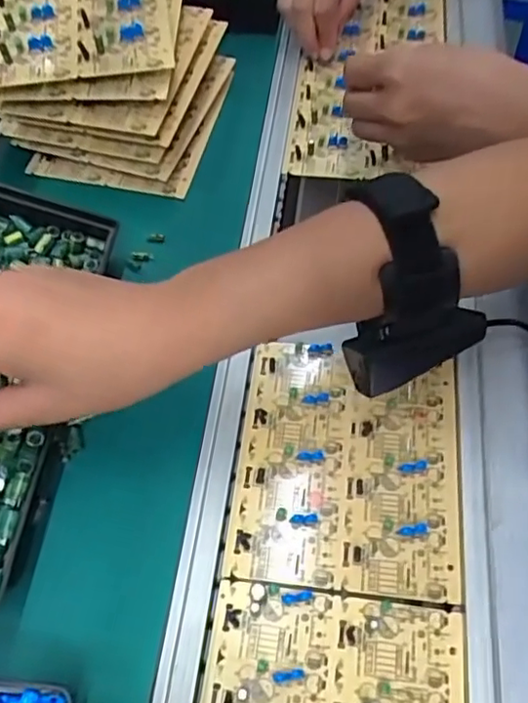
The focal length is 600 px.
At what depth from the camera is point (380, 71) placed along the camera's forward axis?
1.196 feet

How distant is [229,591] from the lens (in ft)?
0.993

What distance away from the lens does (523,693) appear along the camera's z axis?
265mm

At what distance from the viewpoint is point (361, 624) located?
0.292 metres

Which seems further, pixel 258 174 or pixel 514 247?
pixel 258 174

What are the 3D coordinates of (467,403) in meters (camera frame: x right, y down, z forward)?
(0.113, 0.029, 0.334)

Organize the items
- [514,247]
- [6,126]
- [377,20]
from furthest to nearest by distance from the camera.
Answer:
1. [377,20]
2. [6,126]
3. [514,247]

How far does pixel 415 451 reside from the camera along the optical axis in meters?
0.334

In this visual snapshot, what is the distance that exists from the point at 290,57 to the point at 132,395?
1.228 ft

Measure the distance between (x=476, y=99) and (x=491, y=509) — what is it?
235 mm

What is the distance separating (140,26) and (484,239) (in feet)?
0.861

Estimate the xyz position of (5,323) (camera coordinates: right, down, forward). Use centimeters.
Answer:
(-9.9, -1.1, 23.3)

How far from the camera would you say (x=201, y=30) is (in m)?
0.442

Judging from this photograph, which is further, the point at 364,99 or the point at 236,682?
the point at 364,99

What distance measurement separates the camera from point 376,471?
33.0 cm

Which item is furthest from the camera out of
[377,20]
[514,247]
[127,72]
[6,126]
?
[377,20]

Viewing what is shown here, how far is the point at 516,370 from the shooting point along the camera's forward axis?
34.6 cm

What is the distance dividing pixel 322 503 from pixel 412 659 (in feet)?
0.276

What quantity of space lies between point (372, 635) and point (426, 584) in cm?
3.7

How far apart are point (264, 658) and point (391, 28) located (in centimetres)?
50.3

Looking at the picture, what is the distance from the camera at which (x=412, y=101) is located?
0.359 m

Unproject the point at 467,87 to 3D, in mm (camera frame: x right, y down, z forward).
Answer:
(118, -154, 350)
